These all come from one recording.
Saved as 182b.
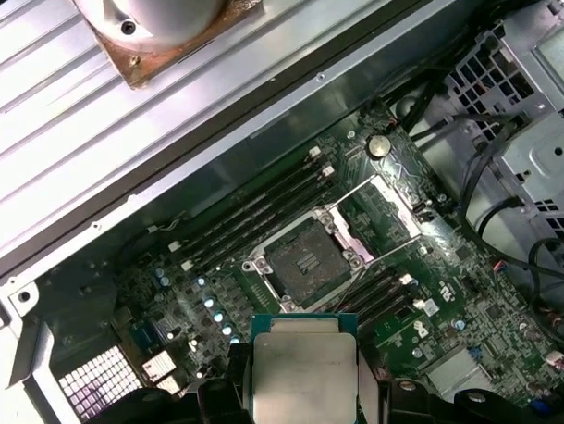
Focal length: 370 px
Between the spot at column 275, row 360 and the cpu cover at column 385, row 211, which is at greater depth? The more distant is the cpu cover at column 385, row 211.
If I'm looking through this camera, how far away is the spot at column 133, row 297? The depth is 32.8cm.
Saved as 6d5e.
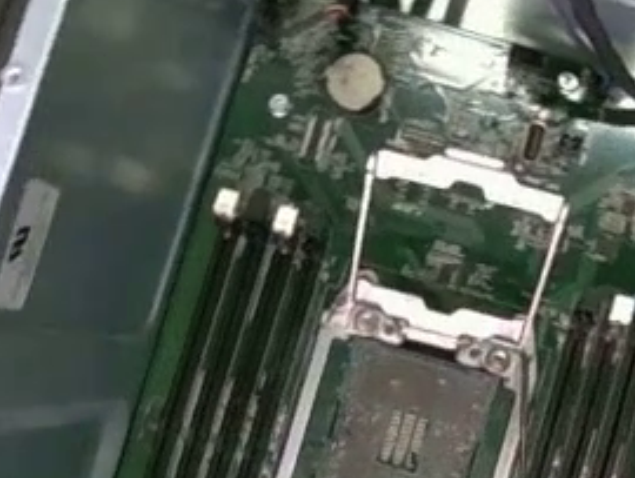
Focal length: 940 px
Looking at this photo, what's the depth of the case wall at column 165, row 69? It's about 27.5cm away.
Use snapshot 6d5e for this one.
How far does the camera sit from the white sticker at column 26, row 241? About 22.3cm.
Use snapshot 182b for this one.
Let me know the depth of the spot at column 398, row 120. 32.4cm from the camera.
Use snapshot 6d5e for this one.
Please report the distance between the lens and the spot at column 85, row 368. Maybe 28.1cm.
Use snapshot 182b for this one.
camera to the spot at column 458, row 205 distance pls Roughly 33.1cm.
